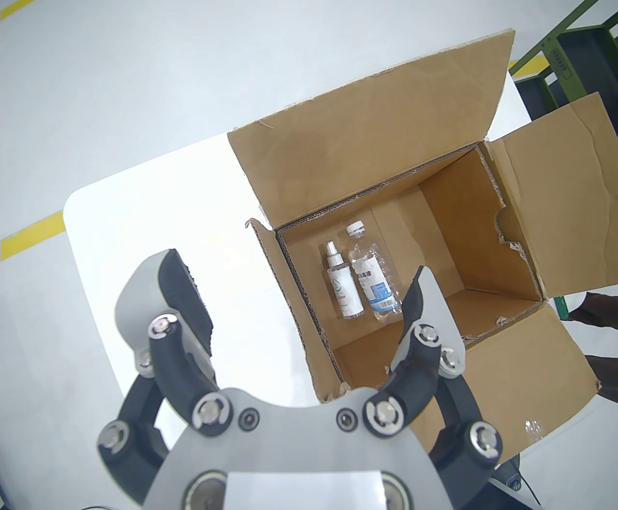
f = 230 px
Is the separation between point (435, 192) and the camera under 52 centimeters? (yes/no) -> yes
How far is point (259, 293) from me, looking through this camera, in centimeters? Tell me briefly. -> Point (259, 293) appears at a camera distance of 43.5 centimeters.
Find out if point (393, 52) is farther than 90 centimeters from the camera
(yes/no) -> yes
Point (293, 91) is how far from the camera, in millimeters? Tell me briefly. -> In this image, the depth of point (293, 91) is roughly 1072 millimeters.
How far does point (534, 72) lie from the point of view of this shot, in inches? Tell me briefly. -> Point (534, 72) is at a depth of 41.4 inches.
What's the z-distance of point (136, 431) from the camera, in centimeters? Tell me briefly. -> Point (136, 431) sits 6.9 centimeters from the camera.
